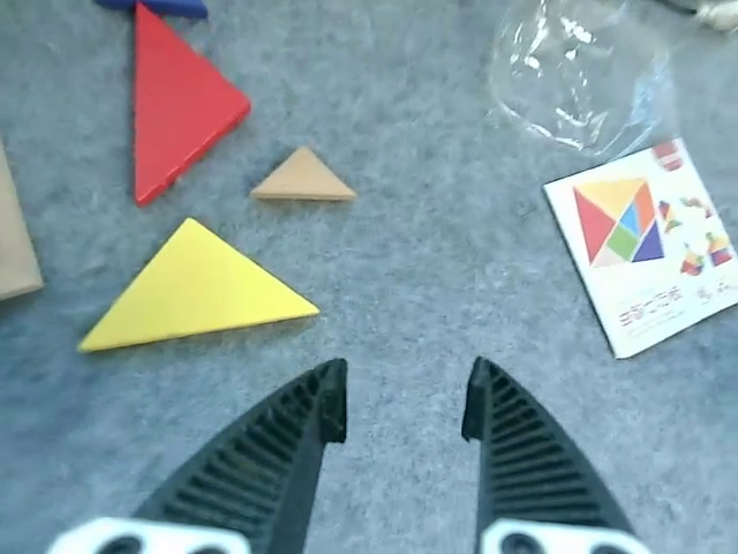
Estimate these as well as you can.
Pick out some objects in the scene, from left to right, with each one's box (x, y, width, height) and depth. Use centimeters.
- wooden board: [0, 140, 43, 160]; 20.8 cm
- yellow triangle block: [78, 218, 241, 134]; 22.2 cm
- red triangle block: [134, 2, 116, 203]; 23.4 cm
- yellow triangle block: [250, 147, 106, 54]; 24.3 cm
- clear plastic bag: [489, 0, 189, 160]; 30.6 cm
- tangram instruction booklet: [544, 140, 194, 218]; 29.3 cm

